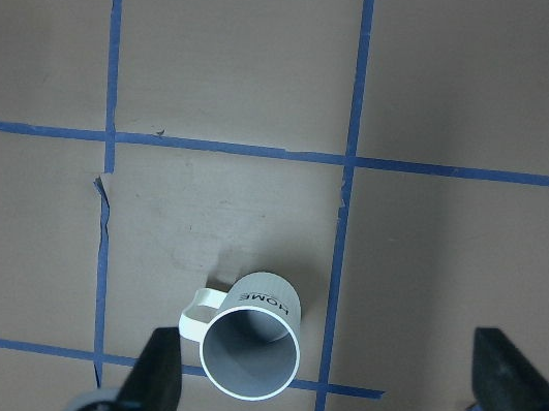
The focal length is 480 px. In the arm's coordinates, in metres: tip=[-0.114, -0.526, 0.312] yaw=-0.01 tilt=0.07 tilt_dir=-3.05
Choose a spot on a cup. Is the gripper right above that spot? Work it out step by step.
Cup: pixel (249, 341)
Where the gripper would land: (322, 189)
Gap right in the picture: about -0.073 m
Gap up in the picture: about -0.154 m
Picture right, in the arm's axes = (cos(yaw), sin(yaw)) = (cos(-0.01), sin(-0.01)) = (1.000, -0.010)
Picture up, in the arm's axes = (-sin(yaw), cos(yaw)) = (0.010, 1.000)
Move = gap right * picture right + gap up * picture up = -0.073 * (1.000, -0.010) + (-0.154) * (0.010, 1.000) = (-0.075, -0.153) m
Goal = tip + move = (-0.114, -0.526) + (-0.075, -0.153) = (-0.189, -0.679) m
Distance to move = sqrt((-0.075)^2 + (-0.153)^2) = 0.170 m
Lined up (within 0.02 m)? 0.170 >= 0.02, so no
